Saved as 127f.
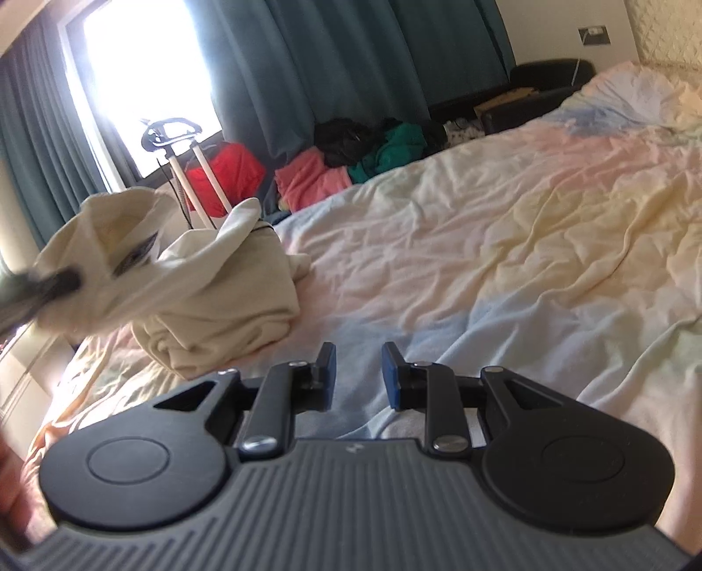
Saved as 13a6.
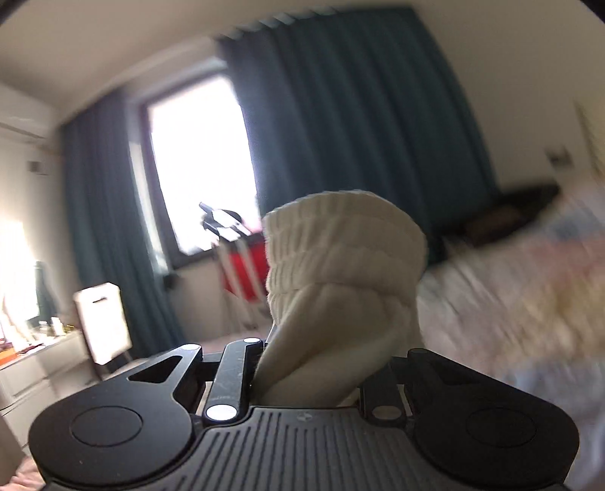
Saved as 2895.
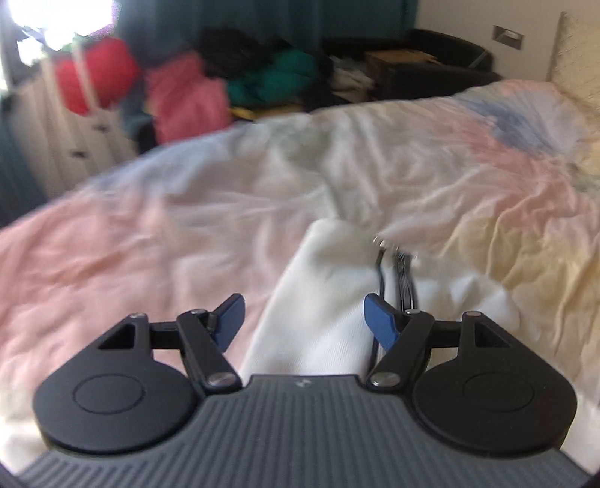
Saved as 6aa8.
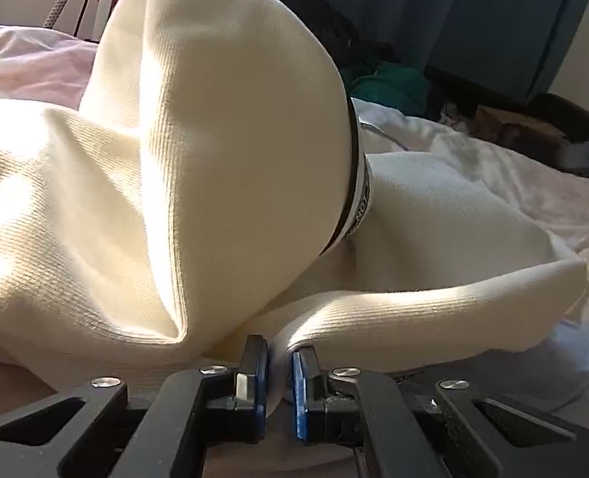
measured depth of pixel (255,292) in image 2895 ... 0.230 meters
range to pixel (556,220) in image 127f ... 0.359 meters
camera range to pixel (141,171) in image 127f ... 1.528 meters
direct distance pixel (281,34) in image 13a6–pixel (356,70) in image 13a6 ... 0.590 meters
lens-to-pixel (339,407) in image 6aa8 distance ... 0.095 meters
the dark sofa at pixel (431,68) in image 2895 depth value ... 0.751 meters
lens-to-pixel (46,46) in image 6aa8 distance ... 0.450 meters
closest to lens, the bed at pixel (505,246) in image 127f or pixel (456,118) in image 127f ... The bed at pixel (505,246) in image 127f
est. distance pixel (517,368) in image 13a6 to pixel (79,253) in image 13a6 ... 2.371 meters
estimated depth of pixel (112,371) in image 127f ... 0.438 meters
